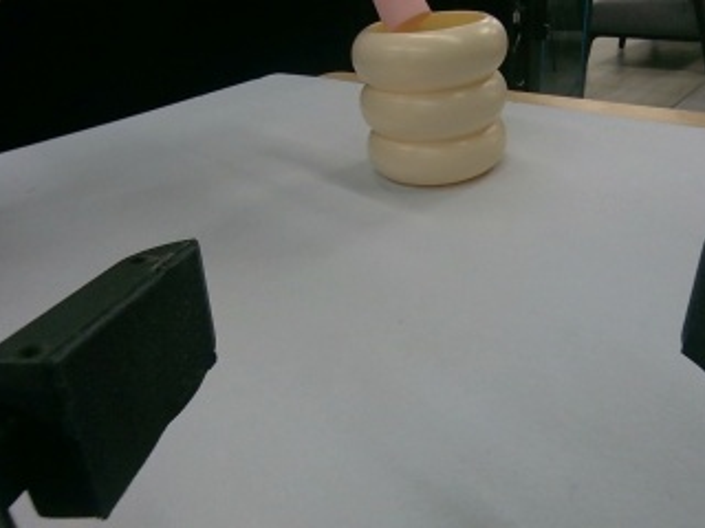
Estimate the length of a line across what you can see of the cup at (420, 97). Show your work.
Physical size ≈ 9.7 cm
Edge pixels: (361, 96), (506, 99)
Size in the image = √((506 − 361)² + (99 − 96)²) = 145 px
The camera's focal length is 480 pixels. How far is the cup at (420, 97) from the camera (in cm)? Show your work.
Distance from the camera = focal length × physical size / size in the image = 480 × 9.7 / 145 = 32.1 cm
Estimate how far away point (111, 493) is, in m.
0.063
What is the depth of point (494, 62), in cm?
30.0
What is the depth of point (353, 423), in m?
0.177
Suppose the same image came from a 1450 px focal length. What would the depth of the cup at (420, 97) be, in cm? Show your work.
Distance from the camera = focal length × physical size / size in the image = 1450 × 9.7 / 145 = 97.0 cm
